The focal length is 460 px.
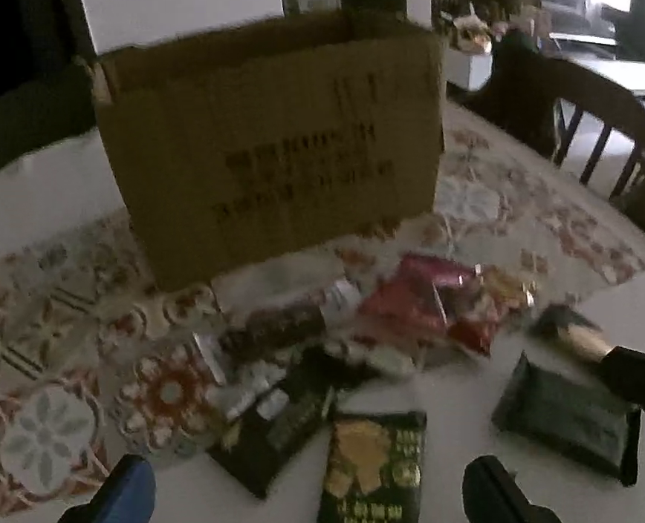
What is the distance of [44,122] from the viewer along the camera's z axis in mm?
613

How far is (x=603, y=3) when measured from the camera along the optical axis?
2504 millimetres

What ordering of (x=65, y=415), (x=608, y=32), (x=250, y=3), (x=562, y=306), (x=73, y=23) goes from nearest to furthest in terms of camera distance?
(x=65, y=415), (x=562, y=306), (x=73, y=23), (x=250, y=3), (x=608, y=32)

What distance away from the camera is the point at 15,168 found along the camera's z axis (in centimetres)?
57.2

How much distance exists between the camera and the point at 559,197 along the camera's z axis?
395mm

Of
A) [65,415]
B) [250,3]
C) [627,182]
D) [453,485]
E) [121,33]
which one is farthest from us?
[250,3]

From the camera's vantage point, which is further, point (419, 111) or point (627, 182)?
point (627, 182)

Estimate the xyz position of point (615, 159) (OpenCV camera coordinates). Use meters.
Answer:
(1.550, -0.613, 2.044)

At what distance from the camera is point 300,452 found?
0.220 m

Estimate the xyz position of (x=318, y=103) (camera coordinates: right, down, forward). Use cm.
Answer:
(-0.2, -10.0, 27.5)

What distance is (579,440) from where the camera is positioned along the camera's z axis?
0.200m

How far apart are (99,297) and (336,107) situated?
225mm

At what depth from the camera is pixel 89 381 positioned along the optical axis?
0.863ft

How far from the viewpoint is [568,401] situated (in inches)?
8.58

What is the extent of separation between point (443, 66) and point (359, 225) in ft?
0.457

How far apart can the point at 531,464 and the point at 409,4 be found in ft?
9.269

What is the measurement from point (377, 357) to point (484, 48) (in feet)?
7.452

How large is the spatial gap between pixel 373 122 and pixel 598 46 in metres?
3.368

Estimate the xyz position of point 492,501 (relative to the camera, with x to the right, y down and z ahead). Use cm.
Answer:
(3.8, 5.1, 8.6)

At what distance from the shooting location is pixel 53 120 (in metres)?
0.618

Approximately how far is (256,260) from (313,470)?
16.9 centimetres

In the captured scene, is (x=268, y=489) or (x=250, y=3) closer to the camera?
(x=268, y=489)

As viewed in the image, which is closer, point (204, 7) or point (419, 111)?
point (419, 111)
